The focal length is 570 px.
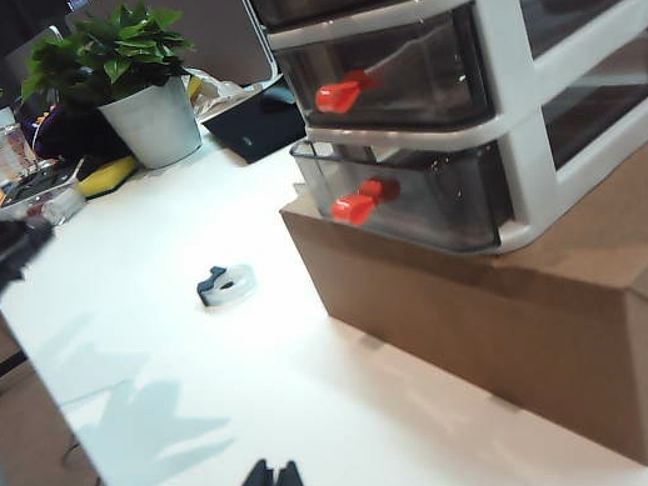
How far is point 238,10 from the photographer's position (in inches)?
47.39

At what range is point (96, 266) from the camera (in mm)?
703

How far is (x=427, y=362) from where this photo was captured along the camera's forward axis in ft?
1.086

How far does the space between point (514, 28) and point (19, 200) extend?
3.381 ft

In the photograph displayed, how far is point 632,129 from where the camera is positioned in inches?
10.32

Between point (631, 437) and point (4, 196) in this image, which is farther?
point (4, 196)

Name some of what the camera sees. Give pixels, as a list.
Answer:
- transparent tape [227, 285]

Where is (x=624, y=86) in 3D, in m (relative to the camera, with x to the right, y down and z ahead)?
(0.145, -0.075, 0.276)

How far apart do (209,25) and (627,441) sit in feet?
4.115

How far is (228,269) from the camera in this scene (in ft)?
1.707

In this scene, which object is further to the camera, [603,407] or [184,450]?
[184,450]

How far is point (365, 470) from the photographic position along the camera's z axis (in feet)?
0.930

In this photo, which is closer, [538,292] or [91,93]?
[538,292]

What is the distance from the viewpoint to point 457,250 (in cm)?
23.8

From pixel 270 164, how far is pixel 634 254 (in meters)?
0.623

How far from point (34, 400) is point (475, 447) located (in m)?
0.408

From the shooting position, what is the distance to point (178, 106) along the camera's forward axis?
3.263ft

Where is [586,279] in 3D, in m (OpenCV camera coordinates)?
(0.094, 0.013, 0.203)
